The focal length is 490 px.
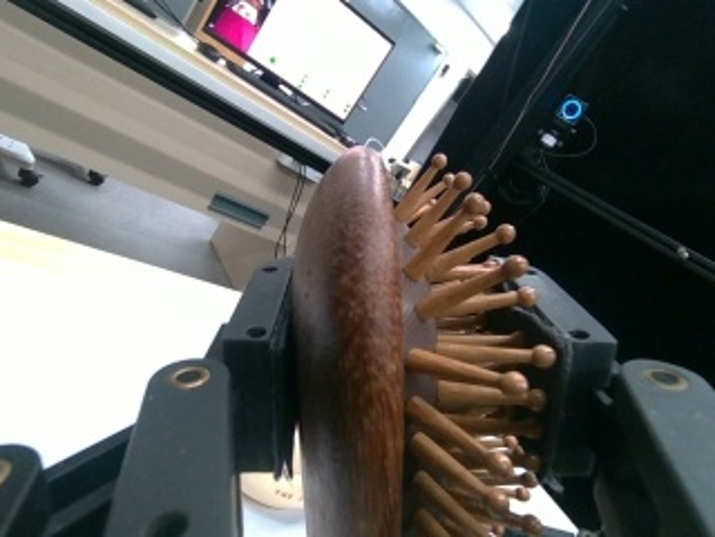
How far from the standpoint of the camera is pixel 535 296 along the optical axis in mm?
92

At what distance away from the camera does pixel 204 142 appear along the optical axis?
1417mm

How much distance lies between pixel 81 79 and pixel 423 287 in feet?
4.529

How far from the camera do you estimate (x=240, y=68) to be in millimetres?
1573

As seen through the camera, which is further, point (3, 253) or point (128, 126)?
point (128, 126)

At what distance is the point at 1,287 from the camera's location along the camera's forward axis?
327 millimetres

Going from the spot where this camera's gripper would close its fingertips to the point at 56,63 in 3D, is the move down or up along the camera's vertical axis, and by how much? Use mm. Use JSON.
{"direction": "up", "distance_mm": 504}

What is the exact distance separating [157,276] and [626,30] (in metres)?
1.526

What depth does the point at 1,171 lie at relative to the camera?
1638 mm

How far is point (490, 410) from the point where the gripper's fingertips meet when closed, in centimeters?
3.6

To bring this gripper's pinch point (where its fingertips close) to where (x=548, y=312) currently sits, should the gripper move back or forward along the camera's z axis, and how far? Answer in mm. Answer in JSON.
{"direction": "back", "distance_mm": 24}

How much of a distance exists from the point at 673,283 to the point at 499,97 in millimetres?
692

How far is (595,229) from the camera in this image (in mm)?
1373

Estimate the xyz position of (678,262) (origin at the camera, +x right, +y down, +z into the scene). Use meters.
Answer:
(0.761, -0.013, 1.164)

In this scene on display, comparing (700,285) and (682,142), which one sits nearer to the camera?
(700,285)

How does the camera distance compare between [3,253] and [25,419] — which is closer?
[25,419]

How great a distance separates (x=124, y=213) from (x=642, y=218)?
1.816 metres

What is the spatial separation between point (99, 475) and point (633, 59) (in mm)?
1687

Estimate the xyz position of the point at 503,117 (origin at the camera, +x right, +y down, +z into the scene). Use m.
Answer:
(0.443, -0.459, 1.482)

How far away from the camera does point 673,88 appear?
130.3 centimetres

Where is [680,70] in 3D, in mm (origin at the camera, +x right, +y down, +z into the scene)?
(853, -523, 1295)

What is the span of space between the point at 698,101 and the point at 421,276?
4.894 ft

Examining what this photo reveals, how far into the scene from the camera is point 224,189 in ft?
5.042

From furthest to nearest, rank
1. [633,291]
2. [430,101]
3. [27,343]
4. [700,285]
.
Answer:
[430,101]
[633,291]
[700,285]
[27,343]

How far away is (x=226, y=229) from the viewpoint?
7.012 ft

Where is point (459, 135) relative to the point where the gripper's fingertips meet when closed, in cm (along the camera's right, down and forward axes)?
(30.0, -41.1, 136.5)

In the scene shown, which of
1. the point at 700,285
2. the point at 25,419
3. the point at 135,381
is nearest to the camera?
the point at 25,419
